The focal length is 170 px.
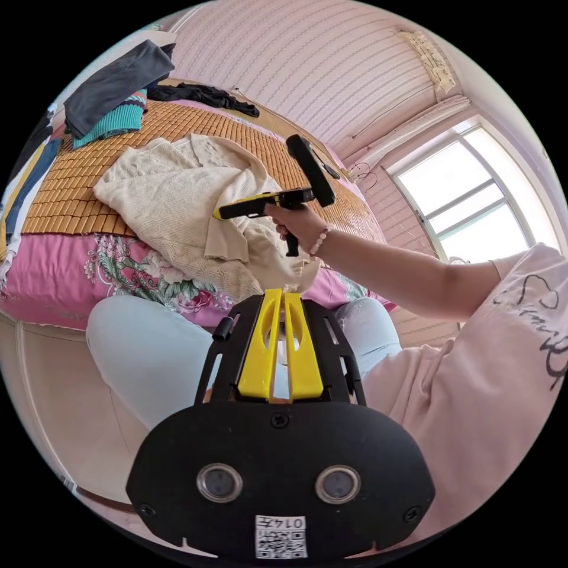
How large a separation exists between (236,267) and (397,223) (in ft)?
6.702

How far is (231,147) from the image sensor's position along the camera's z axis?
1.498ft

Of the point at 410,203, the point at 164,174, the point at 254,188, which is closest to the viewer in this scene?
the point at 164,174

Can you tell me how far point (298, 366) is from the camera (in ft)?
0.232

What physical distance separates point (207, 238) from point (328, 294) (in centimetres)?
37.9

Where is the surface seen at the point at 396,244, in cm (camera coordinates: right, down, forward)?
(127.5, -52.5, 162.7)

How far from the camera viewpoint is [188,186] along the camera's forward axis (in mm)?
322

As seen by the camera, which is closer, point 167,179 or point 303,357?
point 303,357

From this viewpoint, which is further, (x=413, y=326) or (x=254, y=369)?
(x=413, y=326)

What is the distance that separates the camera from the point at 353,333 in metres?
0.448

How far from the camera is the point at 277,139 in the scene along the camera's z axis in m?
0.775

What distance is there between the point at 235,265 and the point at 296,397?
29.9 cm

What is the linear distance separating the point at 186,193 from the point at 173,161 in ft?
0.477

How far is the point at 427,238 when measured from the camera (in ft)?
4.613

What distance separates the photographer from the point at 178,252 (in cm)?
27.8

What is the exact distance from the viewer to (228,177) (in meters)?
0.413

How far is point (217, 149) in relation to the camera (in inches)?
16.99

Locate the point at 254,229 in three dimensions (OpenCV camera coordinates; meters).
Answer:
(-0.076, -0.142, 0.377)

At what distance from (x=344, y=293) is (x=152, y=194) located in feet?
2.058

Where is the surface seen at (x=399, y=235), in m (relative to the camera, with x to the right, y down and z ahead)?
(1.313, -0.622, 1.601)

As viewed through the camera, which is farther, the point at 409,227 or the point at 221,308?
the point at 409,227

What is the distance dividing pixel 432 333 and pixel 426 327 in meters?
0.091

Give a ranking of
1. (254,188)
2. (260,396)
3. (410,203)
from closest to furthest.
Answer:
(260,396) < (254,188) < (410,203)
